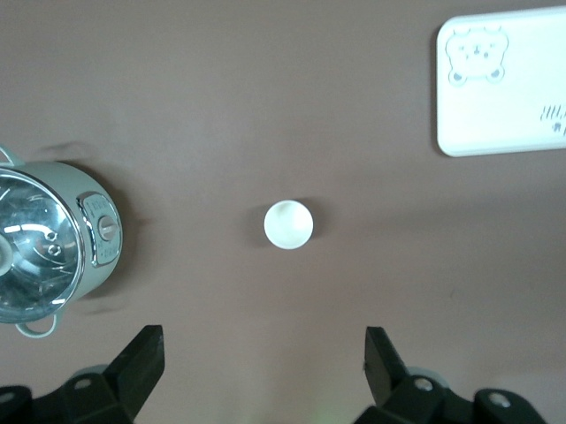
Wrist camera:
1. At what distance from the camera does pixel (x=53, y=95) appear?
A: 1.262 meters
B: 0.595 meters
B: 0.595 meters
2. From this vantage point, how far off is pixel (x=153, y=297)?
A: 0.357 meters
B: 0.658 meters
B: 0.658 meters
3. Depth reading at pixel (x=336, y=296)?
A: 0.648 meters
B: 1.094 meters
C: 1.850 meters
A: 0.648 meters
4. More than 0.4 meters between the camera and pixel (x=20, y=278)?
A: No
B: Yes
B: Yes
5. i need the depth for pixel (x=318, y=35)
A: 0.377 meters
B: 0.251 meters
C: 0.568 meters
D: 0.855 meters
C: 0.568 meters
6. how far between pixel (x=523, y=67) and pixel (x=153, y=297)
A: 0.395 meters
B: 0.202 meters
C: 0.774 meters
C: 0.774 meters
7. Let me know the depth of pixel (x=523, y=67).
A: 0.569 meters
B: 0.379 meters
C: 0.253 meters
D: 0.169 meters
A: 0.569 meters
